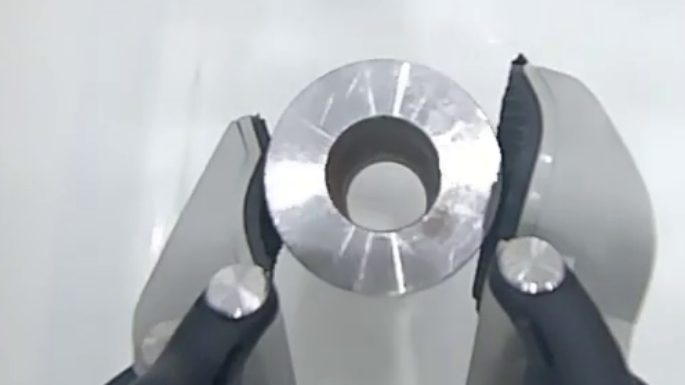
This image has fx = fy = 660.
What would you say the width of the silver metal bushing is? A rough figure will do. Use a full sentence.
Side to side, the width of the silver metal bushing is about 37 millimeters.
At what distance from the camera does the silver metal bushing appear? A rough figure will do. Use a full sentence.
The silver metal bushing lies at roughly 109 millimeters from the camera.
